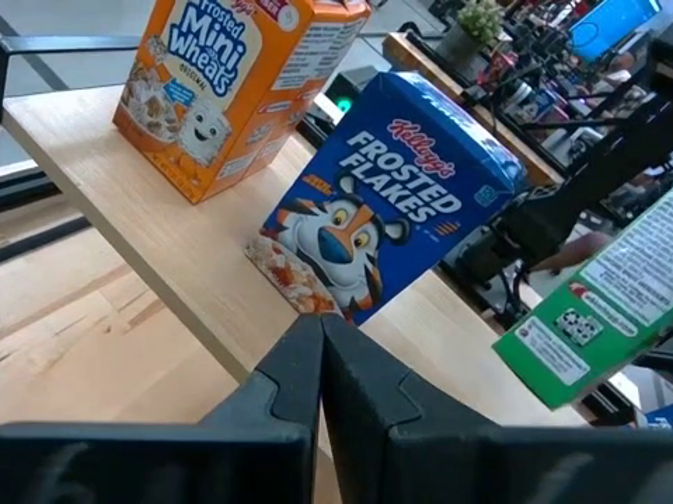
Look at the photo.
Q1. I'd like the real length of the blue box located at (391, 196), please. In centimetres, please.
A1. About 12.6 cm.

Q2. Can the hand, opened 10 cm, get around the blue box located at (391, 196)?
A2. Yes.

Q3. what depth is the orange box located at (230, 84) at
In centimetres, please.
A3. About 21.8 cm.

